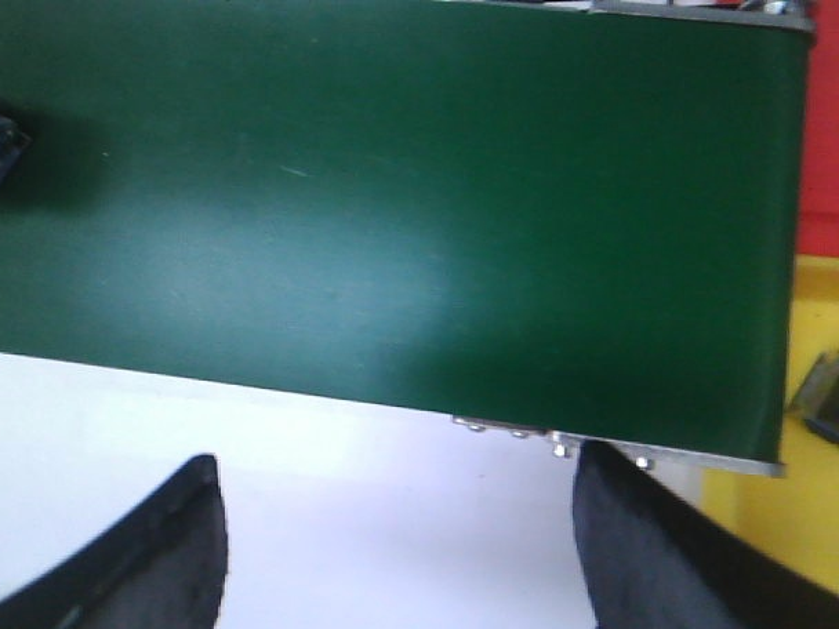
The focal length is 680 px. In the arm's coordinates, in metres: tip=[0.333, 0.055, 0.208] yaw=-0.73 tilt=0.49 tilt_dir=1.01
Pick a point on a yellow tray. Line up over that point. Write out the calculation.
Yellow tray: at (784, 511)
Going straight down, the gripper lands at: (447, 438)
Error right in the image ≈ 0.143 m
Error up in the image ≈ -0.033 m
Image right, in the arm's axes = (cos(yaw), sin(yaw)) = (cos(-0.73), sin(-0.73)) = (0.745, -0.667)
Image up, in the arm's axes = (-sin(yaw), cos(yaw)) = (0.667, 0.745)
Move = error right × image right + error up × image up = 0.143 × (0.745, -0.667) + (-0.033) × (0.667, 0.745) = (0.085, -0.120) m
Target = tip + move = (0.333, 0.055) + (0.085, -0.120) = (0.418, -0.065) m
Length of the move = √(0.085² + (-0.120)²) = 0.147 m
Already lined up (within 0.02 m)? 0.147 ≥ 0.02, so no
